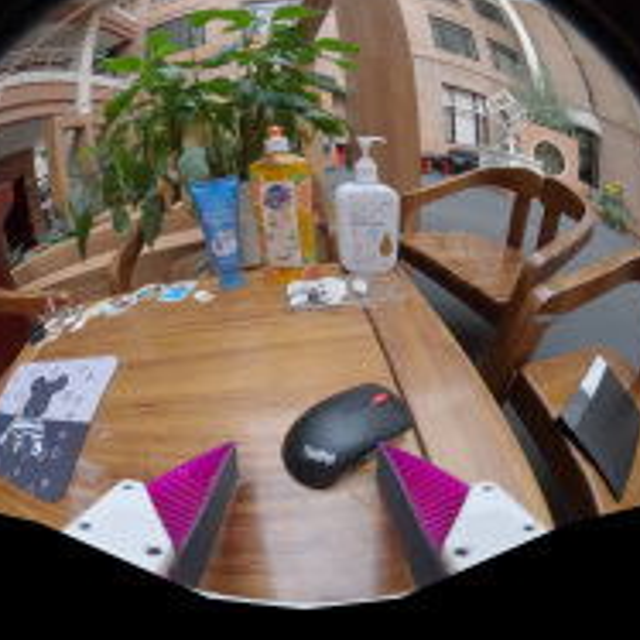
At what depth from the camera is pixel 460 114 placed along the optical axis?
5.32m

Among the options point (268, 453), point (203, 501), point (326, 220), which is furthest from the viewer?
point (326, 220)

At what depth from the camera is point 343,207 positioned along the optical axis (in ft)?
1.26

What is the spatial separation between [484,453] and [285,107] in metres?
0.74

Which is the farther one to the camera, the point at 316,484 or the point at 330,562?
the point at 316,484

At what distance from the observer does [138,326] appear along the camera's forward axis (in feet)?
1.18

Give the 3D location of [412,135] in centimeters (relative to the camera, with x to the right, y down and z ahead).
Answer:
(47.4, -93.7, 124.5)

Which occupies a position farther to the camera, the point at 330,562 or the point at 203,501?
the point at 330,562

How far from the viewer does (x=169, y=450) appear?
7.99 inches

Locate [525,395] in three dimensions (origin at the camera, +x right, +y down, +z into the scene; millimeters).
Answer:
(398, 136, 460)

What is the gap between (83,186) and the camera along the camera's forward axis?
150.16 inches

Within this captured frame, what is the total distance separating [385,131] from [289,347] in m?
1.38

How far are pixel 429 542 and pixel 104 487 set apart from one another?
239 mm

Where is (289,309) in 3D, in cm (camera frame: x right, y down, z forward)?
(-3.8, -1.3, 36.9)

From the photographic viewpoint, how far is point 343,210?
1.264 feet

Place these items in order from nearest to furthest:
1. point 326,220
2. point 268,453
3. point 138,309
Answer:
point 268,453, point 138,309, point 326,220

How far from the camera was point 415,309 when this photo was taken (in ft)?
1.16

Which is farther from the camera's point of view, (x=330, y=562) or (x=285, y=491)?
(x=285, y=491)

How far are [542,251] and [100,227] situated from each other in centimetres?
256.1

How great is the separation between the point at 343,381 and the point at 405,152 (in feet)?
4.71

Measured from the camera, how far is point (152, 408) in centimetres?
24.0

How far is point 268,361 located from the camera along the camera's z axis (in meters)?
0.29

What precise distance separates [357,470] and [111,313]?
1.454ft
